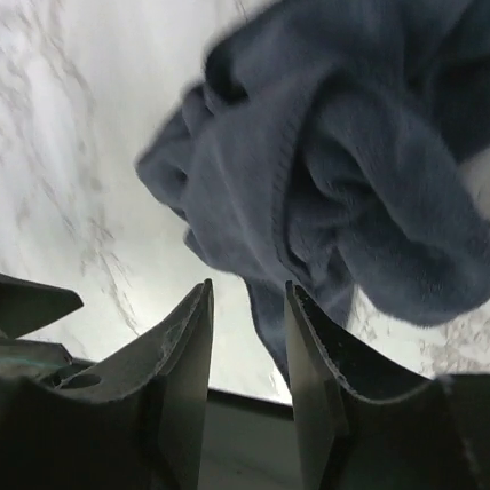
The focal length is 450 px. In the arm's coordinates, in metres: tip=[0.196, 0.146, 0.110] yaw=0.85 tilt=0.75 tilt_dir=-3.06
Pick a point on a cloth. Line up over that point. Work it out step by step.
Cloth: pixel (313, 153)
Going straight down, the gripper lands at: (296, 256)
Gap right in the image ~ 0.007 m
Gap up in the image ~ 0.042 m
Image right, in the arm's axes = (cos(yaw), sin(yaw)) = (cos(0.85), sin(0.85)) = (0.660, 0.751)
Image up, in the arm's axes = (-sin(yaw), cos(yaw)) = (-0.751, 0.660)
Move = gap right * image right + gap up * image up = 0.007 * (0.660, 0.751) + 0.042 * (-0.751, 0.660) = (-0.027, 0.033) m
New position = tip + move = (0.196, 0.146) + (-0.027, 0.033) = (0.169, 0.179) m
Length of the move = sqrt((-0.027)**2 + 0.033**2) = 0.043 m
Lined up to begin with (within 0.02 m)? 0.043 >= 0.02, so no
